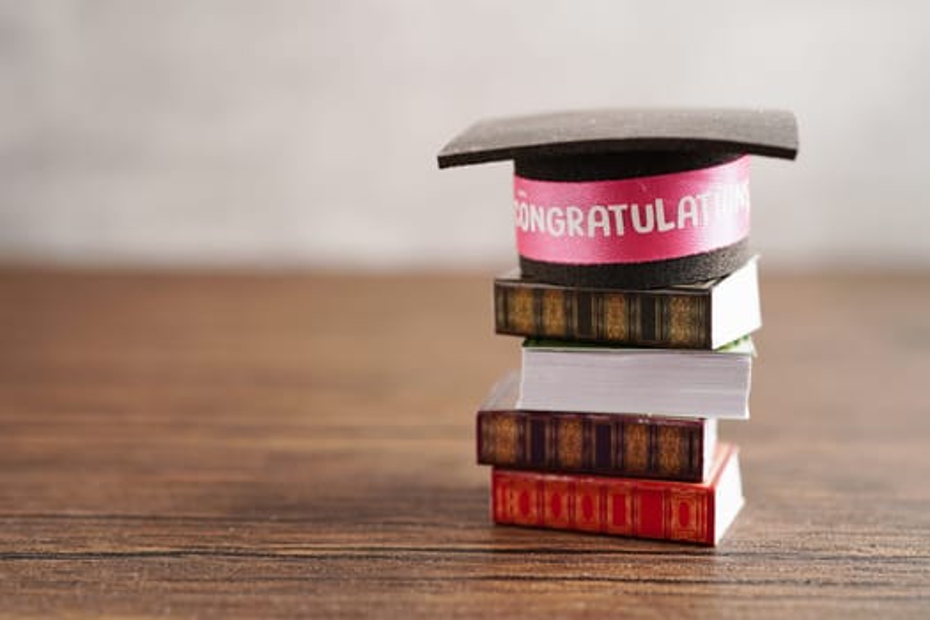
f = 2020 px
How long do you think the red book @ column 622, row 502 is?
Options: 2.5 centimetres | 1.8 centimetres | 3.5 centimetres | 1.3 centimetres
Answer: 3.5 centimetres
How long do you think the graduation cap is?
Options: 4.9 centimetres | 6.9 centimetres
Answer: 4.9 centimetres
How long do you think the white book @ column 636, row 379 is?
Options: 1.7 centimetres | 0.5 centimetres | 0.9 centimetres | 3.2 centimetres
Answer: 3.2 centimetres
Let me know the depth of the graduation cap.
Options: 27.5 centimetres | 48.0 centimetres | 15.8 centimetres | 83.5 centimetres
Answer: 27.5 centimetres
